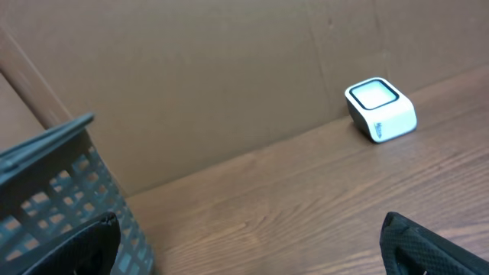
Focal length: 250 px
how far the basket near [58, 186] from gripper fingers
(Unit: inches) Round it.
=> 10 inches
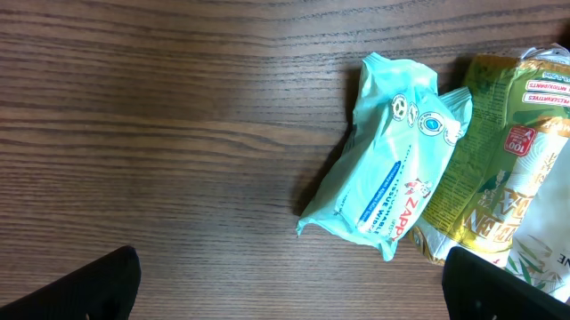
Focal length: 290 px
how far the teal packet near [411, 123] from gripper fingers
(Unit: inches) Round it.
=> 4 inches
